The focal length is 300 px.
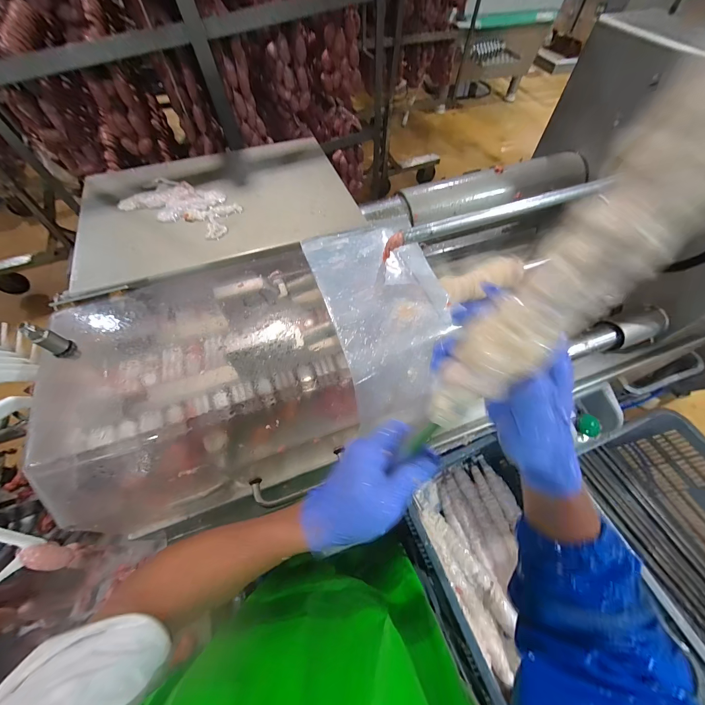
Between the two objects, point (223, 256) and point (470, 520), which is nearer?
point (223, 256)

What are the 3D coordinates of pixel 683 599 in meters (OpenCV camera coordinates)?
(0.866, 0.646, 0.783)

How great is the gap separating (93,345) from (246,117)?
2.973 ft

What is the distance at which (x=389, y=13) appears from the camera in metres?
1.686

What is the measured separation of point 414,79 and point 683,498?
273.5cm

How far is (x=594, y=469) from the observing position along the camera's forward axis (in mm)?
922

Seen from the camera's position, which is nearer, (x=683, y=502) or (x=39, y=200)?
(x=683, y=502)

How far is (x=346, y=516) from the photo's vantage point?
0.265 m

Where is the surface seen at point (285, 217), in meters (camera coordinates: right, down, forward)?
(-0.126, -0.254, 0.564)

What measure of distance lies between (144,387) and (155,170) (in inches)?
19.49

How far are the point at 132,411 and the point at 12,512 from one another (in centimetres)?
66.8

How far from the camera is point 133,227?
1.804ft

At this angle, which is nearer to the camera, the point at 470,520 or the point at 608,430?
the point at 608,430

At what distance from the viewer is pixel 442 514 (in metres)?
0.866

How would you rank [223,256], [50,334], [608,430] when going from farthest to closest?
[608,430] → [223,256] → [50,334]

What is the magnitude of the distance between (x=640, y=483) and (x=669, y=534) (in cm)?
13.8

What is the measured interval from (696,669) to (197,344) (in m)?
1.041

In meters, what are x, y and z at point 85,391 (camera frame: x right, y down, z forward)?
(-0.345, 0.051, 0.387)

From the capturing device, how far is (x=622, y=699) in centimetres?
20.7

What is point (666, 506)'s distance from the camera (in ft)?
2.827

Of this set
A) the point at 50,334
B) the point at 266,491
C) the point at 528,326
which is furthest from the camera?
the point at 266,491

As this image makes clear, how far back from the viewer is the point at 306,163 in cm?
64.8

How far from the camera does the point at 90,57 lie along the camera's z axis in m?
0.698
